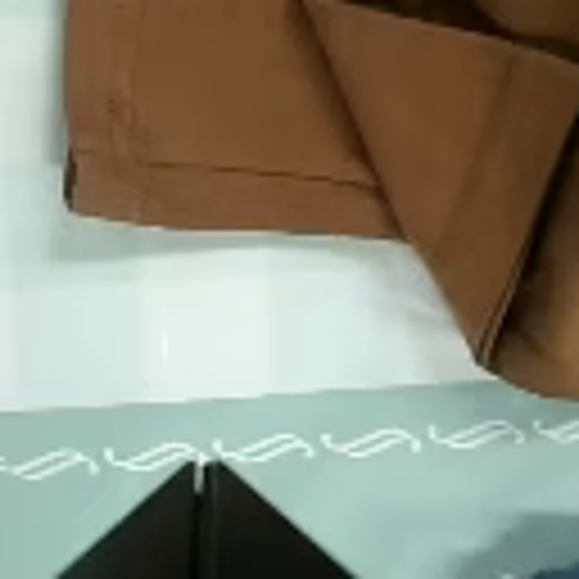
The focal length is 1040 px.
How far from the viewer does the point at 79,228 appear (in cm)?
32.4

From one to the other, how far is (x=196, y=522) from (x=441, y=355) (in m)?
0.20

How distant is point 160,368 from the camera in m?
0.34

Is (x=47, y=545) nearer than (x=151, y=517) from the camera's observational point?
No

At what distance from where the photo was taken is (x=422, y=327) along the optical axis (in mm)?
358

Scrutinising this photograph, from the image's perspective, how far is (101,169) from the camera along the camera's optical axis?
1.029 feet

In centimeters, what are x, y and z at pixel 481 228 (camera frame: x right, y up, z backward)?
(5.9, 1.9, -32.8)

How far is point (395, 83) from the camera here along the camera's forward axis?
31.3 cm

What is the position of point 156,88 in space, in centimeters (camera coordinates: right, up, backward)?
(-4.0, 6.1, -31.1)

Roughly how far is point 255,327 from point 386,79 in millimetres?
92

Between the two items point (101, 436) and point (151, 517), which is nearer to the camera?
point (151, 517)

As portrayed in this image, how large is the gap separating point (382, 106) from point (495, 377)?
0.362 feet

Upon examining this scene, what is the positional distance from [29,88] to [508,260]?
0.16 metres

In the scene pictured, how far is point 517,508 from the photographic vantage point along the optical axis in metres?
0.38

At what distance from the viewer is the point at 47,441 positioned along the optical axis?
343 mm

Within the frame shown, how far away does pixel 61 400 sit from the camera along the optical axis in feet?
1.11

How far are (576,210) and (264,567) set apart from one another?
0.21 metres

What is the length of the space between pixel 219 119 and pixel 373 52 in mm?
50

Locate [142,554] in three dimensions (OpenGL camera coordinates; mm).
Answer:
(-21, -38, -147)

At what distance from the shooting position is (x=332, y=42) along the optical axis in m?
0.31
